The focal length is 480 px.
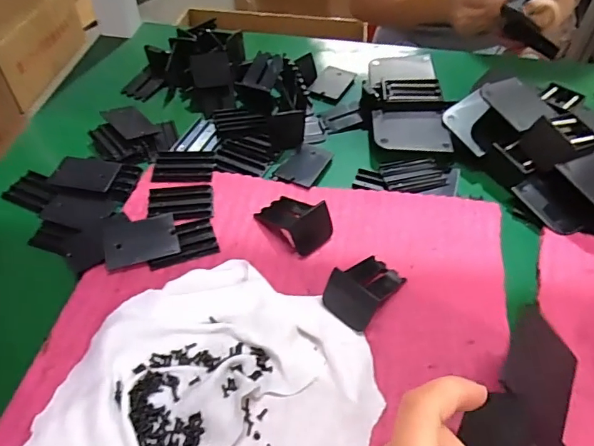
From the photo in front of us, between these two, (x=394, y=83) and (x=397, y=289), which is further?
(x=394, y=83)

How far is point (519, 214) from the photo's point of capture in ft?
1.356

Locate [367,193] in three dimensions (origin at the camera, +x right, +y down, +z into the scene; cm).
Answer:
(6.1, -2.5, 41.8)

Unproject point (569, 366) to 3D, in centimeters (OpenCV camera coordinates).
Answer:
(16.9, 8.9, 29.7)

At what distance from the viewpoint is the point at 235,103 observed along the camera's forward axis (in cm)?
49.7

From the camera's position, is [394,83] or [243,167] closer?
[243,167]

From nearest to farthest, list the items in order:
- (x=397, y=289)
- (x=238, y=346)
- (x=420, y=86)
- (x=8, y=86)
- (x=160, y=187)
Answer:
(x=238, y=346) → (x=397, y=289) → (x=160, y=187) → (x=420, y=86) → (x=8, y=86)

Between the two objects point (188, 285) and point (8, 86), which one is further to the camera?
point (8, 86)

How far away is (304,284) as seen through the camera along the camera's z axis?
0.359m

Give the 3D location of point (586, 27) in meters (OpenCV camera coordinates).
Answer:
(0.664, -0.446, 1.097)

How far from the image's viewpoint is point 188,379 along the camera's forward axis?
310mm

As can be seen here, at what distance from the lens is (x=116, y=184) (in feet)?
1.362

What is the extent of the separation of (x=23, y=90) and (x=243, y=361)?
61.20 inches

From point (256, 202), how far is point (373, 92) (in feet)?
0.555

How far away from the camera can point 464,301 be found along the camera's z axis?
0.350 metres

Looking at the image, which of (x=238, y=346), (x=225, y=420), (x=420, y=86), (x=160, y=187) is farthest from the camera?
(x=420, y=86)

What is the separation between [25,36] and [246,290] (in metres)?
1.554

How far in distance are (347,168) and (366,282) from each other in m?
0.132

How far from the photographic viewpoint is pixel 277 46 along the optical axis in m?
0.559

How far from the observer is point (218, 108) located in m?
0.493

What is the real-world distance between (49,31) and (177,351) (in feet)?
5.421

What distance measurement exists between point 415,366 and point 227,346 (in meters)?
0.127

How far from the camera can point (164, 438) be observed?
0.285 m
